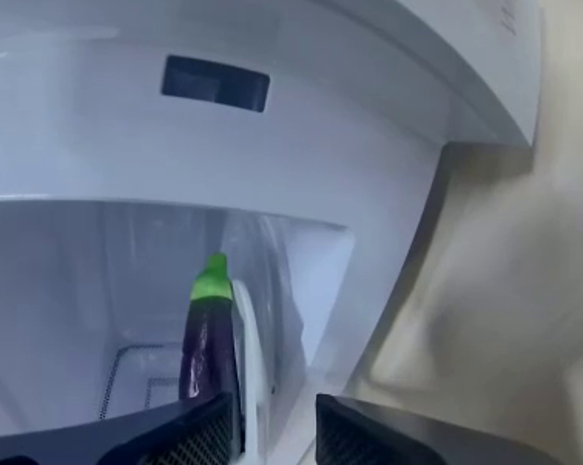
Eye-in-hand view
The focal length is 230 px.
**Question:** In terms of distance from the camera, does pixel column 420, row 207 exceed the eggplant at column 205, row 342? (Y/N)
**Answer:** N.

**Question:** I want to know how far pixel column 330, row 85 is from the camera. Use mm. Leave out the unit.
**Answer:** 60

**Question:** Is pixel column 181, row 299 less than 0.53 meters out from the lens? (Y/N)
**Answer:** Y.

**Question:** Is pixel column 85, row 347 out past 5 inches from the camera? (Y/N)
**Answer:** Y.

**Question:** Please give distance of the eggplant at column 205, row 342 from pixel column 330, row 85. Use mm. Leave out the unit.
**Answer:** 129

